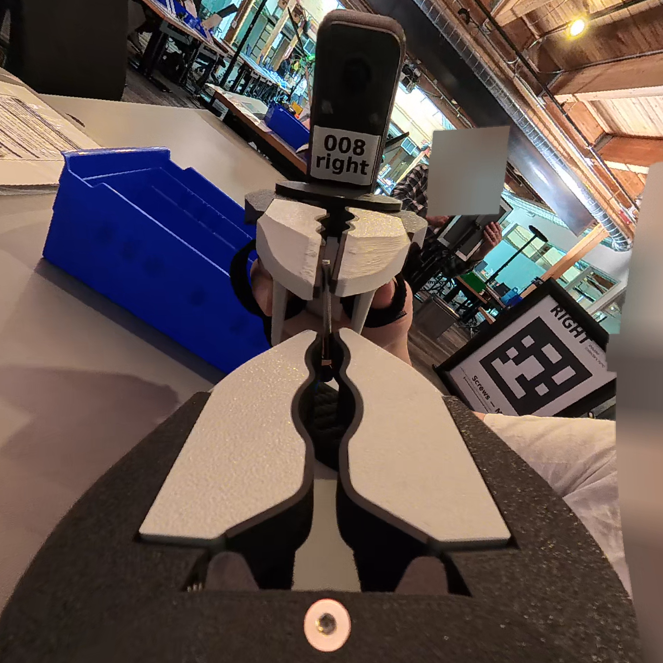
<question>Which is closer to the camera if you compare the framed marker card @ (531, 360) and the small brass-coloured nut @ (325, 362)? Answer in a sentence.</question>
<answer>Measured from the camera, the closer of the framed marker card @ (531, 360) and the small brass-coloured nut @ (325, 362) is the small brass-coloured nut.</answer>
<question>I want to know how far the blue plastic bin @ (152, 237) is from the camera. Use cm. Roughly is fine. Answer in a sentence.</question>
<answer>The blue plastic bin @ (152, 237) has a depth from the camera of 33 centimeters.</answer>
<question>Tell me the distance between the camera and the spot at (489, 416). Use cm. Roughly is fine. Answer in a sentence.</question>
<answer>Measured from the camera, the spot at (489, 416) is 45 centimeters away.</answer>
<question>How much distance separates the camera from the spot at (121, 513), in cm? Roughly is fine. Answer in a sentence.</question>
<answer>The z-distance from the camera to the spot at (121, 513) is 6 centimeters.</answer>
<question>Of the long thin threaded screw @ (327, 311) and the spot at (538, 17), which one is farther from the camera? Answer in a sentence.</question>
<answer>Ranking the spot at (538, 17) and the long thin threaded screw @ (327, 311) by depth, the farther comes out as the spot at (538, 17).</answer>
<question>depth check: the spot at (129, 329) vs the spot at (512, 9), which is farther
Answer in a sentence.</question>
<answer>As for the spot at (129, 329) and the spot at (512, 9), the farther away is the spot at (512, 9).</answer>
